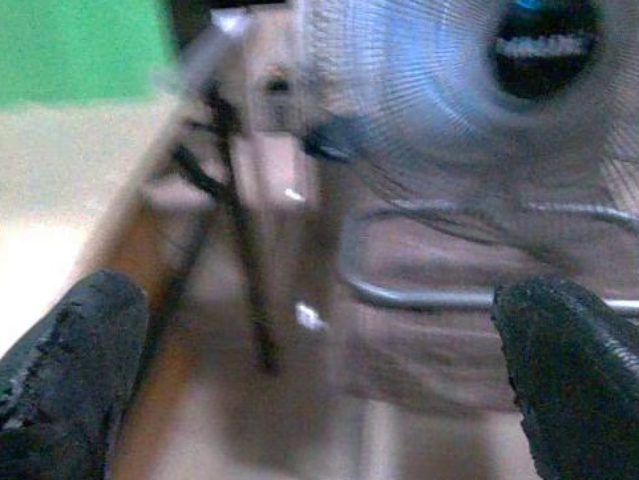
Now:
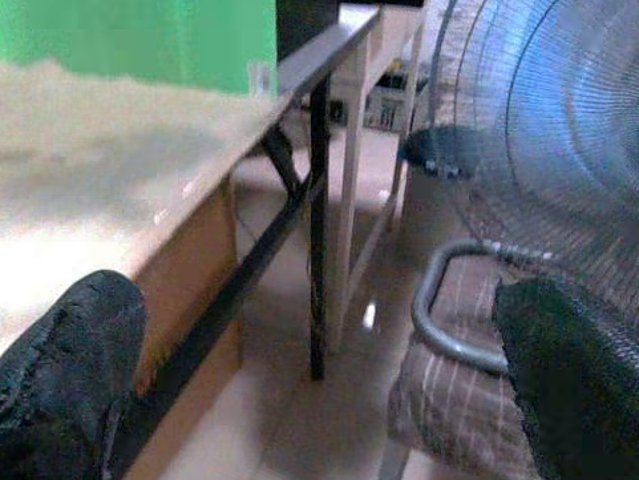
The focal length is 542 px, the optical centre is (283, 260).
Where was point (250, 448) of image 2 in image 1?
[221, 451]
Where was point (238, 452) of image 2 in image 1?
[210, 458]
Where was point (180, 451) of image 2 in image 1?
[152, 472]
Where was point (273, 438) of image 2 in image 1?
[240, 436]
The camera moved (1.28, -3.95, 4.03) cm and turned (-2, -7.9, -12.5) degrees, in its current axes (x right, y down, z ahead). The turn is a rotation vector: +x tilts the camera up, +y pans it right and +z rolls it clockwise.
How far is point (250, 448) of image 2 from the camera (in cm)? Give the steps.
In image 1: (221, 451)
Lens distortion: small
Corrected for the turn = (221, 451) rotated by (2, 7.9, 12.5) degrees = (259, 419)
Parallax in y = 419 − 448 = -29 px
Pixels from centre = 419 − 260 = 159 px
Depth = (focal length × move down − pixels from centre × move ahead) ÷ parallax = (542 × (-3.95) − 159 × 4.03) ÷ (-29) = (-2140.9 − 640.77) ÷ (-29) = -2781.67 ÷ (-29) = 95.9 cm
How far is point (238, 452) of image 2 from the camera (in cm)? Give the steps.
In image 1: (210, 458)
Lens distortion: small
Corrected for the turn = (210, 458) rotated by (2, 7.9, 12.5) degrees = (247, 422)
Parallax in y = 422 − 452 = -30 px
Pixels from centre = 422 − 260 = 162 px
Depth = (focal length × move down − pixels from centre × move ahead) ÷ parallax = (542 × (-3.95) − 162 × 4.03) ÷ (-30) = (-2140.9 − 652.86) ÷ (-30) = -2793.76 ÷ (-30) = 93.1 cm
